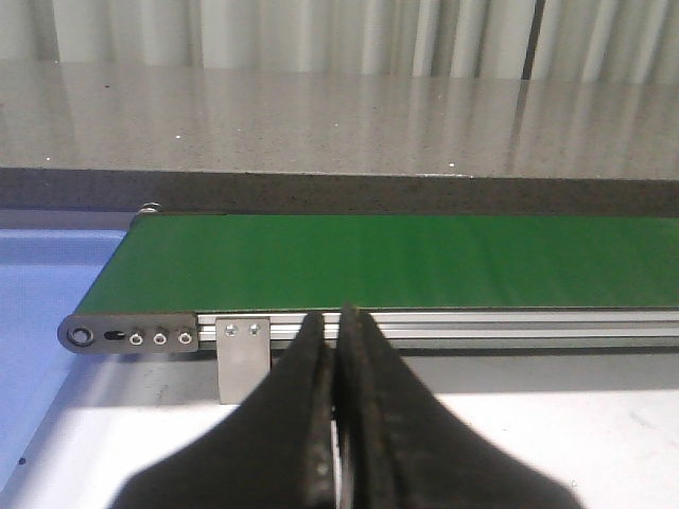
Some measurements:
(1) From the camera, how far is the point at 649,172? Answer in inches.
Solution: 21.1 inches
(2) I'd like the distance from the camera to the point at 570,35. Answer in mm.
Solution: 1086 millimeters
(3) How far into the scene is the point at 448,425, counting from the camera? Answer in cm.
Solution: 7.3 centimeters
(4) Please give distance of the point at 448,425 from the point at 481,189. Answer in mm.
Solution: 457 millimeters
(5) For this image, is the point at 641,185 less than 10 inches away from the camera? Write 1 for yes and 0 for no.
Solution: 0
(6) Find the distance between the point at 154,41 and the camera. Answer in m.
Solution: 1.011 meters
